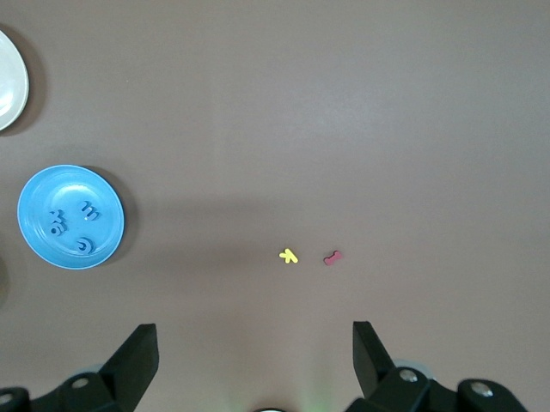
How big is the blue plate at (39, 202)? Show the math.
True size ≈ 19.5 cm
Opposite edges: (17, 217), (125, 217)
Size in pixels = 125 - 17 = 108 px
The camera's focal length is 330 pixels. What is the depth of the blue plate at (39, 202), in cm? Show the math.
Distance = focal length × true size / size in pixels = 330 × 19.5 / 108 = 59.6 cm
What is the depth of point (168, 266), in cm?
65.0
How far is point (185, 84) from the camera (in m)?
0.591
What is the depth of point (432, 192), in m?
0.618
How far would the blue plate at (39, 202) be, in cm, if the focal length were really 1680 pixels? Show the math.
Distance = focal length × true size / size in pixels = 1680 × 19.5 / 108 = 303.3 cm
